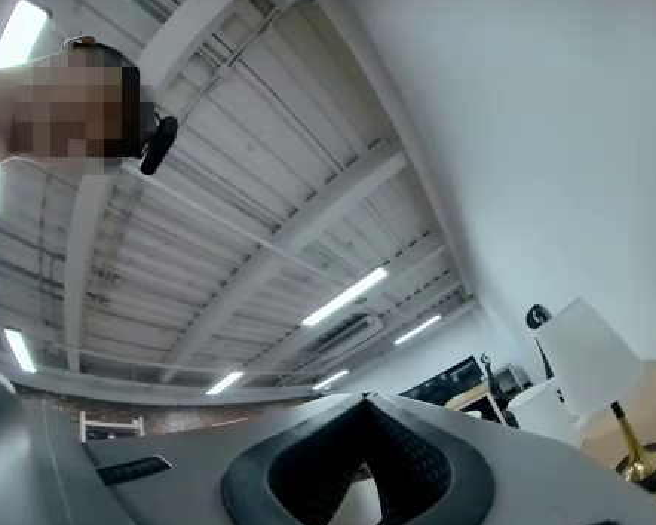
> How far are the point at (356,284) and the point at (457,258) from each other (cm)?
191.6 cm
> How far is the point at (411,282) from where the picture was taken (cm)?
442.7 cm
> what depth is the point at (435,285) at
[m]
4.699 m
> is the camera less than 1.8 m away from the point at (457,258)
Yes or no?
No
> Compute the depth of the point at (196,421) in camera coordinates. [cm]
401.9 cm
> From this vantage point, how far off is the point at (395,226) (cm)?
301.9 cm
